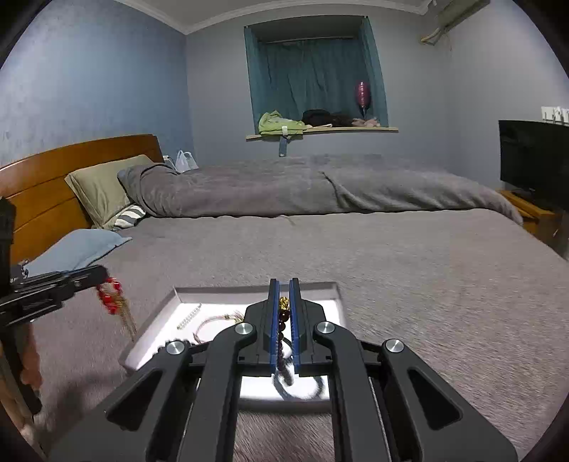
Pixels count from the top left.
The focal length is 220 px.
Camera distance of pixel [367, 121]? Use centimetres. 209.5 cm
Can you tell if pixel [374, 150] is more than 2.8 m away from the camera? no
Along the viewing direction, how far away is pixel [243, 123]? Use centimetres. 213.9 cm
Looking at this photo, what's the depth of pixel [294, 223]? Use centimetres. 68.4 cm
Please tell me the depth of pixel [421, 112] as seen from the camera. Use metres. 1.732 m
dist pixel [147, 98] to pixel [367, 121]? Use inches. 89.9 in
